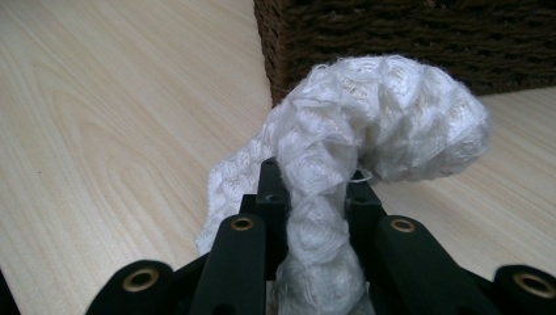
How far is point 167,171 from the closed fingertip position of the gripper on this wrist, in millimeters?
92

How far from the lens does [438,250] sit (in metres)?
0.06

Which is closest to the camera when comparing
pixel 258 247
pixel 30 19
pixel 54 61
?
pixel 258 247

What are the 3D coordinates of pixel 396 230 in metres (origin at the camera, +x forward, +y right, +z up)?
(0.068, 0.029, -0.017)

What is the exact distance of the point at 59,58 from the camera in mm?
222

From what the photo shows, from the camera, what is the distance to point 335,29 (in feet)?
0.50

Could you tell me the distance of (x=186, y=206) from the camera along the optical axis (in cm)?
15.5

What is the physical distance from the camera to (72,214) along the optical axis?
153 millimetres

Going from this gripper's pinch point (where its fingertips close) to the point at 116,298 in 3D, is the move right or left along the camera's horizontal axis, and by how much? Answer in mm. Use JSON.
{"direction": "left", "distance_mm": 39}

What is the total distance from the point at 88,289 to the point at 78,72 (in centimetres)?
16.2

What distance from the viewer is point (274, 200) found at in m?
0.08

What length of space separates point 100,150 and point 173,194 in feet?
0.20

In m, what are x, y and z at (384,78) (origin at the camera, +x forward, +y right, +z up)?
(0.081, 0.031, 0.023)

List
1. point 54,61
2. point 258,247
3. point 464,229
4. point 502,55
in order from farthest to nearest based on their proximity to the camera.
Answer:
point 54,61 > point 502,55 > point 464,229 > point 258,247

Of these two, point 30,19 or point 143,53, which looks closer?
point 143,53

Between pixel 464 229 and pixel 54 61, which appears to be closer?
pixel 464 229

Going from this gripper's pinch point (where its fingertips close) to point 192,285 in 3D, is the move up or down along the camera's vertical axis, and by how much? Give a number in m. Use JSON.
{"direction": "down", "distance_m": 0.021}

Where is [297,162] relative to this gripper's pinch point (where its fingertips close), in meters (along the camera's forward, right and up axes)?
(-0.031, -0.003, 0.007)

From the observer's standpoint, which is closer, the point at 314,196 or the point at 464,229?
the point at 314,196

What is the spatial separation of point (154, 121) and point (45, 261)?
0.10 m

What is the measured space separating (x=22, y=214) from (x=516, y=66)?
30.8 centimetres

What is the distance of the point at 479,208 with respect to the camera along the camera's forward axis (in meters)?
0.15

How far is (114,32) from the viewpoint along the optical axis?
9.47 inches

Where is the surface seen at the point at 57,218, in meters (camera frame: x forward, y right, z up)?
(0.152, -0.118, -0.032)

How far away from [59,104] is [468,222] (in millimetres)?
267

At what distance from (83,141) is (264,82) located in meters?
0.12

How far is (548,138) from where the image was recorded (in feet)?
0.59
